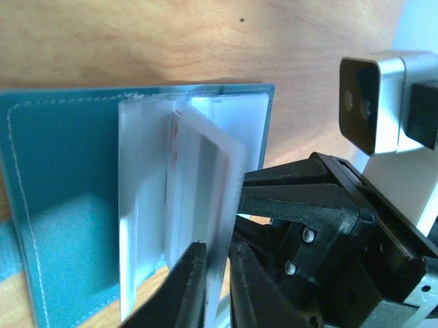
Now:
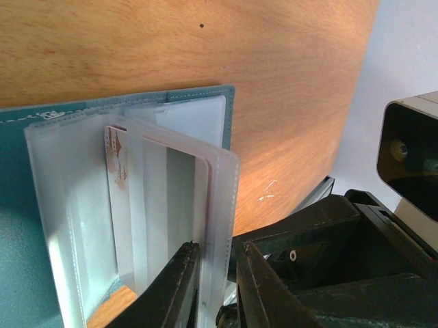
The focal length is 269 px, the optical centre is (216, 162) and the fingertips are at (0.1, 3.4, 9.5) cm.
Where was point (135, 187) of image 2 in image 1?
[179, 170]
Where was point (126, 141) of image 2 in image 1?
[180, 125]
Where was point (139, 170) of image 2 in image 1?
[183, 153]
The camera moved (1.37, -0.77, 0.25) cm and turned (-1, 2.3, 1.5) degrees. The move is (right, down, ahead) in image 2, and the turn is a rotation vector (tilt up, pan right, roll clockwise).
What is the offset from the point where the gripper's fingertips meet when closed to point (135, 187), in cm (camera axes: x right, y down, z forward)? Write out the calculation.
In image 1: (179, 170)
Lens distortion: small
Without the rotation = (179, 170) rotated by (1, -2.3, -1.5) degrees = (168, 166)
Disparity in x = 168 - 135 = 33 px
Pixels from centre = 168 - 216 = -48 px
Depth = (focal length * move right - pixels from centre * move ahead) / disparity = (269 * 1.37 - (-48) * 0.25) / 33 = (368.53 - (-12)) / 33 = 380.53 / 33 = 11.5 cm
Right of the camera = (x - centre x) * depth / focal length = (135 - 216) * 11.5 / 269 = -3.5 cm
Down from the camera = (y - centre y) * depth / focal length = (187 - 162) * 11.5 / 269 = 1.1 cm
From the fingertips = (right, down, depth) - fingertips = (-3.5, 1.1, 11.5) - (0.1, 3.4, 9.5) = (-3.6, -2.3, 2.0) cm
Would closing now pinch that exact spot? no
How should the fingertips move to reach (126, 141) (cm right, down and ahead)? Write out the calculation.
In image 1: (180, 125)
Lens distortion: small
Without the rotation = (180, 125) rotated by (1, -2.3, -1.5) degrees = (168, 121)
Disparity in x = 168 - 126 = 42 px
Pixels from centre = 168 - 216 = -48 px
Depth = (focal length * move right - pixels from centre * move ahead) / disparity = (269 * 1.37 - (-48) * 0.25) / 42 = (368.53 - (-12)) / 42 = 380.53 / 42 = 9.1 cm
Right of the camera = (x - centre x) * depth / focal length = (126 - 216) * 9.1 / 269 = -3.0 cm
Down from the camera = (y - centre y) * depth / focal length = (141 - 162) * 9.1 / 269 = -0.7 cm
From the fingertips = (right, down, depth) - fingertips = (-3.0, -0.7, 9.1) - (0.1, 3.4, 9.5) = (-3.1, -4.1, -0.4) cm
Would closing now pinch that exact spot? no
